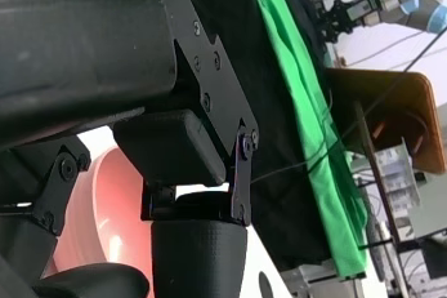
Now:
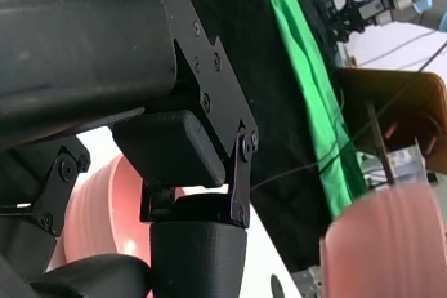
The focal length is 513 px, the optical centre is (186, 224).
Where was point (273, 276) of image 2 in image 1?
[262, 274]
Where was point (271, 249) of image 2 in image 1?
[260, 247]
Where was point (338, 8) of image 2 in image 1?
[327, 9]
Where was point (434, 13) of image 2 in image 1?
[422, 14]
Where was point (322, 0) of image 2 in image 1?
[311, 1]
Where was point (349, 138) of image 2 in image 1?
[338, 137]
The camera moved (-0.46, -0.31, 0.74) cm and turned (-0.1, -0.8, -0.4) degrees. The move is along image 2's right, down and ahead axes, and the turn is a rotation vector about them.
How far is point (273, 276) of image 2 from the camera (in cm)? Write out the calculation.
Match in image 1: (262, 274)
Lens distortion: small
Corrected for the turn = (262, 274) rotated by (0.1, 0.8, 0.4) degrees = (269, 274)
Parallax in x = 269 - 273 = -4 px, too small to triangulate
Estimated depth: about 71.3 cm
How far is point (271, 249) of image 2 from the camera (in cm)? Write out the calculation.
Match in image 1: (260, 247)
Lens distortion: small
Corrected for the turn = (260, 247) rotated by (0.1, 0.8, 0.4) degrees = (267, 247)
Parallax in x = 267 - 271 = -4 px, too small to triangulate
Estimated depth: about 74.8 cm
